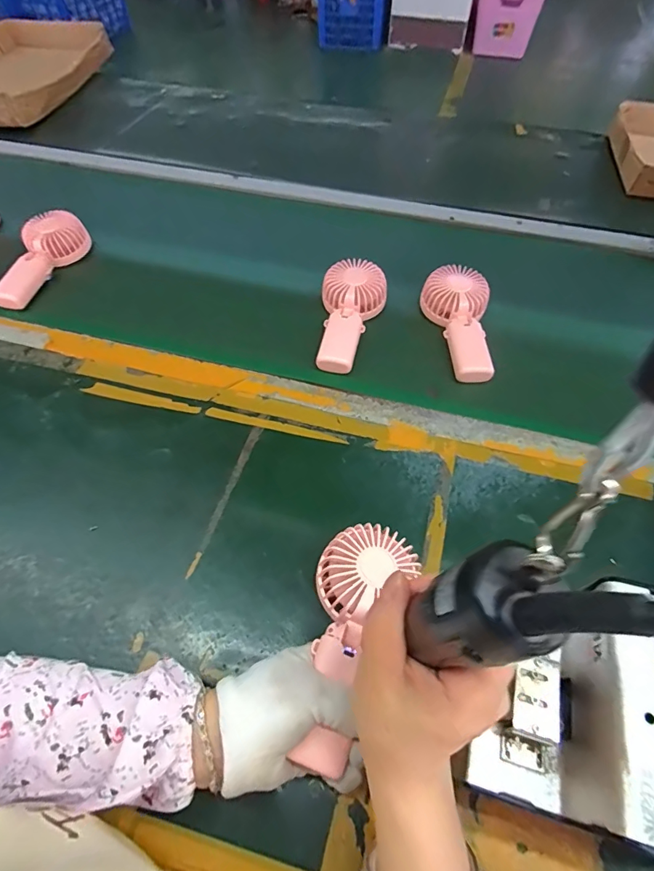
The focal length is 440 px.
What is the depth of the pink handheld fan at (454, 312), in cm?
58.1
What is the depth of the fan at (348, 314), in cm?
59.1
